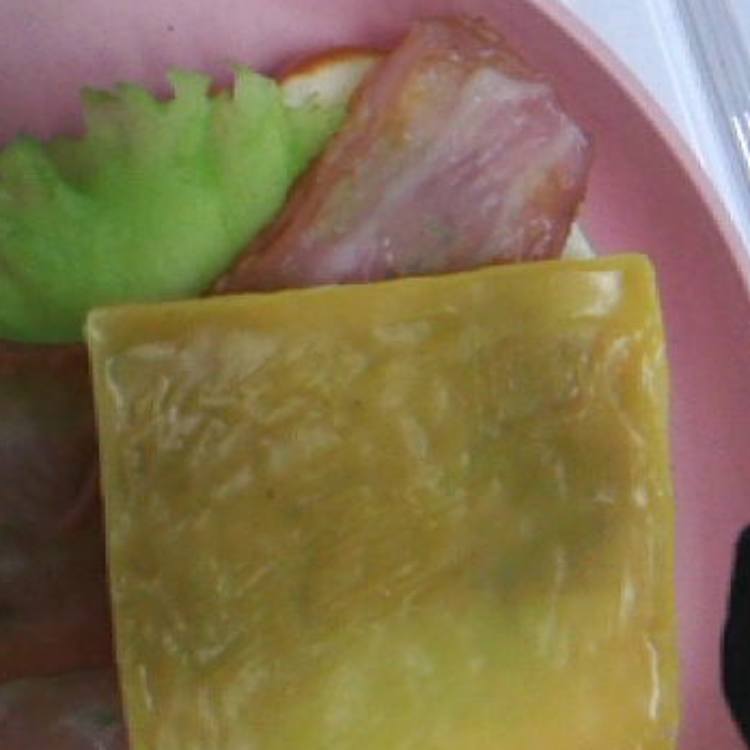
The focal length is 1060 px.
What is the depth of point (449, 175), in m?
0.167
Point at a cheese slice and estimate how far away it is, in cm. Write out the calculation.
Pixel: (389, 514)
Opposite edges: (112, 603), (671, 544)
Apparent span = √((671 − 112)² + (603 − 544)²) = 562 px
Real span ≈ 8.4 cm
Distance = focal length × real span ÷ apparent span = 1060 × 8.4 ÷ 562 = 15.8 cm
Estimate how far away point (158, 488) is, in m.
0.138
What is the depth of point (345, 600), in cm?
14.7
